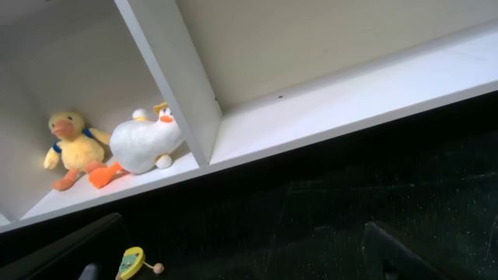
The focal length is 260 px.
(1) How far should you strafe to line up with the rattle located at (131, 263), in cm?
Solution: left 15.2
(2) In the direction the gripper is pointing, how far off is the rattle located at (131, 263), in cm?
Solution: 13.7
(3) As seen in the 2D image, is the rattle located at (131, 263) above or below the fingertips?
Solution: below
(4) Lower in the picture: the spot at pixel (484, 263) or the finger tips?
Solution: the spot at pixel (484, 263)
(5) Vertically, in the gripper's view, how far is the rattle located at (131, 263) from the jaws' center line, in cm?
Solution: down 21.8
